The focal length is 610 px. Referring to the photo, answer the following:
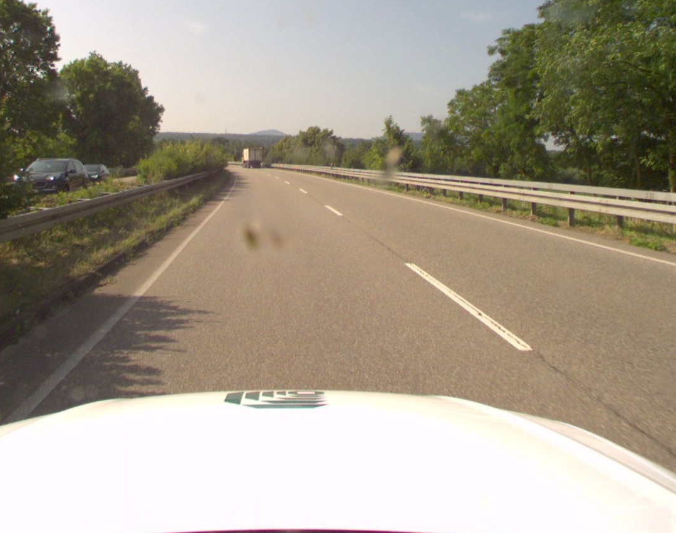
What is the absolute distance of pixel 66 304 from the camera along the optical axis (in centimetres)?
651

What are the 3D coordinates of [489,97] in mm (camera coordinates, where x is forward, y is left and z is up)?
(52452, -12749, 14393)

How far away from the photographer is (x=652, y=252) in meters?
10.2

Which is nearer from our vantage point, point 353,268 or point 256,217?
point 353,268

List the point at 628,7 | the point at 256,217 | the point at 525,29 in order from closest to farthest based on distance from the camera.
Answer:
the point at 256,217 < the point at 628,7 < the point at 525,29

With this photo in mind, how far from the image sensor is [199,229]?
13523 mm

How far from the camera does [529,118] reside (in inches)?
1326

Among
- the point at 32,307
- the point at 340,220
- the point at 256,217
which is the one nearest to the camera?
the point at 32,307

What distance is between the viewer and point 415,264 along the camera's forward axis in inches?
360

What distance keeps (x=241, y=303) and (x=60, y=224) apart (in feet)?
14.5

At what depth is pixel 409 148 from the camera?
43501 millimetres

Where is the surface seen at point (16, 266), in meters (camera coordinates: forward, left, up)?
(7.25, 3.98, -0.01)

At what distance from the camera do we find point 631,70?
2444cm

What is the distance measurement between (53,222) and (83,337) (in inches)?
159

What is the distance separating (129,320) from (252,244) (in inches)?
208

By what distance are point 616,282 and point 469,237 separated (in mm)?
4289

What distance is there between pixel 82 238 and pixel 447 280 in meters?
5.92

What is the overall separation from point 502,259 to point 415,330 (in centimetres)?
422

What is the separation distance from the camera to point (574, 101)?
2555 centimetres

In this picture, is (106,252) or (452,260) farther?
(452,260)

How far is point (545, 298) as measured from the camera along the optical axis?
7.08m

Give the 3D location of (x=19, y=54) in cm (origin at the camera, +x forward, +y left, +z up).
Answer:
(3925, 2262, 1465)
